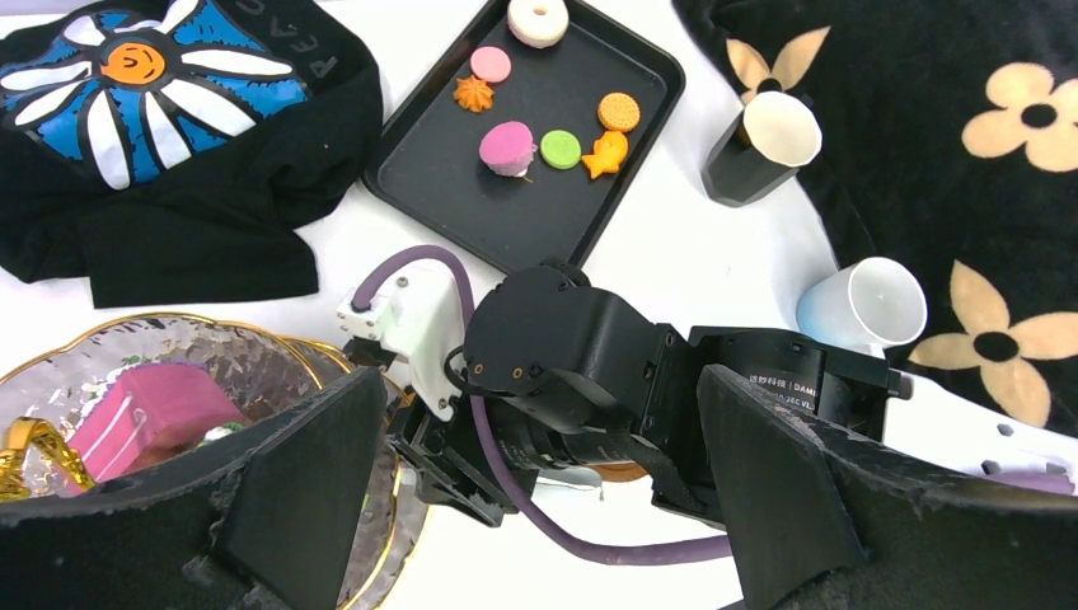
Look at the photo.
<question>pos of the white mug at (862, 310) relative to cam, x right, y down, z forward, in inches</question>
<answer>12.7, 0.2, 22.0</answer>
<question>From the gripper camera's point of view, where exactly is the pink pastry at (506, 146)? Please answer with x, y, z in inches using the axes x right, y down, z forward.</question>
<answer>-1.6, -6.3, 21.6</answer>
